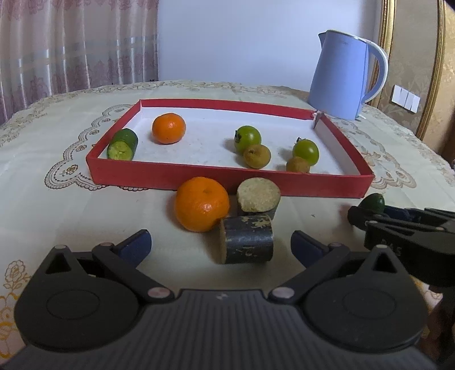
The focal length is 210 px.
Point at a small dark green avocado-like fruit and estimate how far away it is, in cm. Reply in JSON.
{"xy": [375, 203], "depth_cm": 16.6}
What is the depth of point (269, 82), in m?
1.070
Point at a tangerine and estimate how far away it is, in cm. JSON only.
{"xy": [201, 203], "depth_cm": 15.3}
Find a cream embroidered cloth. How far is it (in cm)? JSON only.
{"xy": [53, 203], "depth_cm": 17.0}
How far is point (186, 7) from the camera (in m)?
0.905
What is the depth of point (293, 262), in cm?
15.0
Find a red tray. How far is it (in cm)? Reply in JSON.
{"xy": [204, 152], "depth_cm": 26.3}
